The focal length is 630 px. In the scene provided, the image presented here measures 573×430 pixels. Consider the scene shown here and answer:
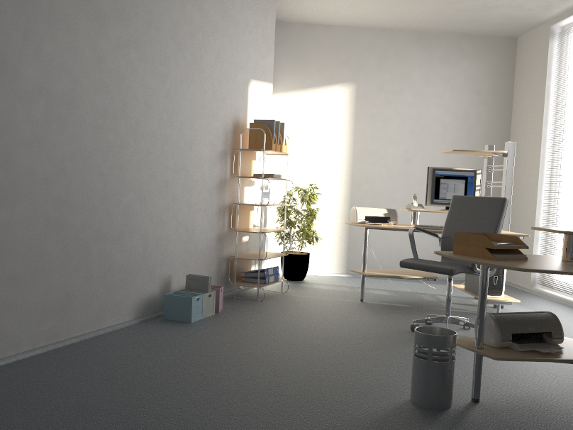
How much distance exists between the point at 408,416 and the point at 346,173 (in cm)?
493

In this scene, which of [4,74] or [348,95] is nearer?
[4,74]

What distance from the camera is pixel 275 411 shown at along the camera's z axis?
292 cm

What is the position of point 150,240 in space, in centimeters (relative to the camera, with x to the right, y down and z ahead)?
(-103, 19, 475)

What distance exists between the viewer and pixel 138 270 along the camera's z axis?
463 centimetres

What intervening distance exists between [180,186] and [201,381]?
7.06 ft

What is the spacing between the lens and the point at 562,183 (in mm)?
6618

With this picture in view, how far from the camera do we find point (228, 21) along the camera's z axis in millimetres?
5719

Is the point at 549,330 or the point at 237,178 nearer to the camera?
the point at 549,330

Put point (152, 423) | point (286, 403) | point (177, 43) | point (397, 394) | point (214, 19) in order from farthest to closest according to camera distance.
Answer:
point (214, 19), point (177, 43), point (397, 394), point (286, 403), point (152, 423)

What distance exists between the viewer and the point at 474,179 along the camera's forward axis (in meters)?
6.09

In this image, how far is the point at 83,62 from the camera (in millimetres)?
3959

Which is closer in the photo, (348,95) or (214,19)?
(214,19)

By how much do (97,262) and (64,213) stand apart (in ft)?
1.52

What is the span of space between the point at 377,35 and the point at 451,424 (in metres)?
5.67

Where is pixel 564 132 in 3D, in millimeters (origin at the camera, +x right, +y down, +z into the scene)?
(3019, -894, 6875)

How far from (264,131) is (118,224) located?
198 cm

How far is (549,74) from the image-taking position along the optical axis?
6972 mm

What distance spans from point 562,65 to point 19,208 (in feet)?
18.9

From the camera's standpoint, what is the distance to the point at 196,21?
17.1ft

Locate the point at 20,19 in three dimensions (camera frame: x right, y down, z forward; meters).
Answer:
(-1.46, -1.07, 3.48)

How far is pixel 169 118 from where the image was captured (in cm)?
490

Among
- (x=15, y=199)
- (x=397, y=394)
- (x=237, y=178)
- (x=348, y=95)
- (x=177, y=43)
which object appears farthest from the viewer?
(x=348, y=95)
